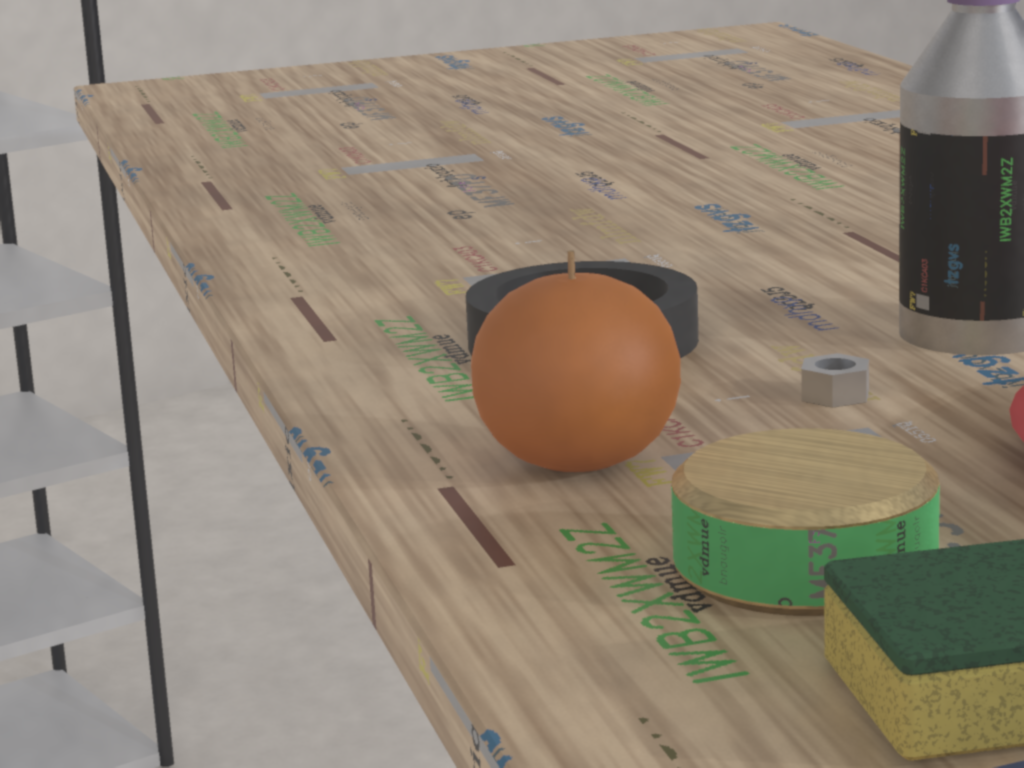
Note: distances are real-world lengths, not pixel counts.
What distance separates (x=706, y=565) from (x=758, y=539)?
23 mm

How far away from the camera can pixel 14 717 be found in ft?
8.120

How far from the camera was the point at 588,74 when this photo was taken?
1648 mm

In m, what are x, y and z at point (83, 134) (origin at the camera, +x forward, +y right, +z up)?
(2.170, -0.414, 0.241)

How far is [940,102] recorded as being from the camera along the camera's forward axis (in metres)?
0.918

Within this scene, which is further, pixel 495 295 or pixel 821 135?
pixel 821 135

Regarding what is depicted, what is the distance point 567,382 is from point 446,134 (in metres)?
0.689

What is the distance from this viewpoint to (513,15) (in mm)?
3842

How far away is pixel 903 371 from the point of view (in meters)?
0.926

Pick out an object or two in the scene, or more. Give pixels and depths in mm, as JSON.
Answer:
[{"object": "can", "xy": [796, 513], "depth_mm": 682}]

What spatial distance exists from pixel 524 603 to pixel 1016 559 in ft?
0.517

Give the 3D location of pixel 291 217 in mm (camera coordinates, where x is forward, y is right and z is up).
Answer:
(1247, -122, 92)

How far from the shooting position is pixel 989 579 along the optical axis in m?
0.631

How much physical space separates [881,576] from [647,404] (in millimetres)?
179

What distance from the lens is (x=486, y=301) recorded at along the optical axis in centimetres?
96.9

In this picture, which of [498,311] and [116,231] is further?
[116,231]

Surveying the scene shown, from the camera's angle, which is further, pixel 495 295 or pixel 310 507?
pixel 495 295

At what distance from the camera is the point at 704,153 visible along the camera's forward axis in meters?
1.360
